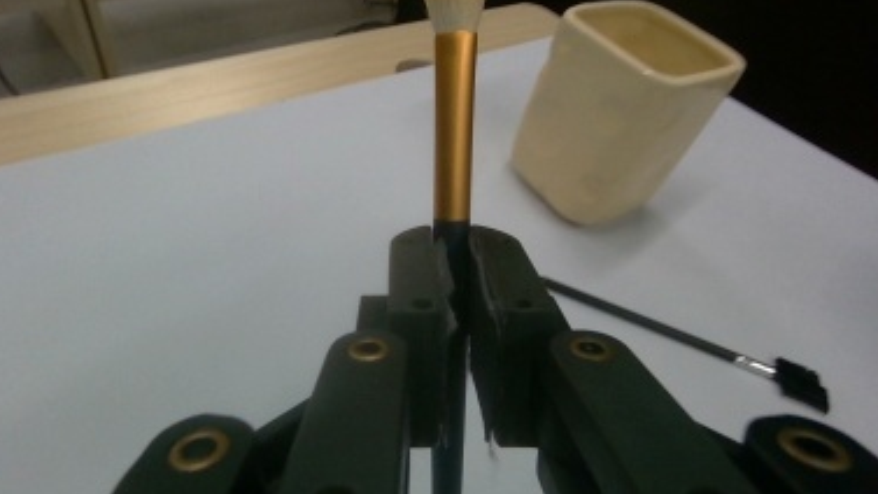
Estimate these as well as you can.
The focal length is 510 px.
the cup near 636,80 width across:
10.1 centimeters.
